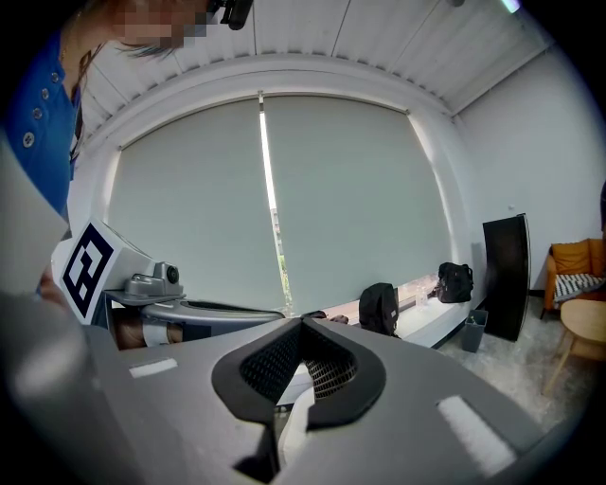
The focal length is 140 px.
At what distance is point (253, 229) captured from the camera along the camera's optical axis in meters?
0.904

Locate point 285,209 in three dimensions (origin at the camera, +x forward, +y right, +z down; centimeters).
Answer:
(93.6, -10.2, -24.8)

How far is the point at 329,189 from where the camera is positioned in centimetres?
98.3

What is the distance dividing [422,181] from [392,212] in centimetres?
63.8

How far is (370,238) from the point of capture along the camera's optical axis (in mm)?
1008

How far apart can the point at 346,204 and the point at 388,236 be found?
43.4cm

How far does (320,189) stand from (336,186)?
0.132 meters

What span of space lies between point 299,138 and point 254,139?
356 millimetres

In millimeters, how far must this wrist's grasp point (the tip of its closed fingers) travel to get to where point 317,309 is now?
915

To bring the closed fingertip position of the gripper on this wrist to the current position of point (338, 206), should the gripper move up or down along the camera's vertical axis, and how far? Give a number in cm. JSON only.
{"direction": "up", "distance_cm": 33.9}

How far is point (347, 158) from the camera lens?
1.019m

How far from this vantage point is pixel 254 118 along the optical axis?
940 mm

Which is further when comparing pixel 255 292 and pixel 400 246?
pixel 400 246

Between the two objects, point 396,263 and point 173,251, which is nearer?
point 173,251

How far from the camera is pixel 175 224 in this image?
82.9 cm

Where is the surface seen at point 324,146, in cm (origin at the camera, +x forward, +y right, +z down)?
(99.8, 18.8, -80.3)

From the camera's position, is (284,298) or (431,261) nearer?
(284,298)

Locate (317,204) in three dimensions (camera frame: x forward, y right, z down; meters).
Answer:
(0.966, 0.118, -0.297)

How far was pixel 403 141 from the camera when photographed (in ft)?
3.725

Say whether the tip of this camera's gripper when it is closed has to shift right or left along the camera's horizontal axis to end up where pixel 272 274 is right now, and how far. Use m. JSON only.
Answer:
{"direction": "left", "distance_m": 0.177}

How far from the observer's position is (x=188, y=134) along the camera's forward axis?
2.823 feet

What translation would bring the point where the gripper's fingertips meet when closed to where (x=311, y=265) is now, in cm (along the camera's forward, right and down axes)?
(83.4, 8.2, 7.2)

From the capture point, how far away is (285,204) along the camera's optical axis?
938 mm

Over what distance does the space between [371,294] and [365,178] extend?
2.878ft

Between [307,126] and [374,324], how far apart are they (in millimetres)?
1564
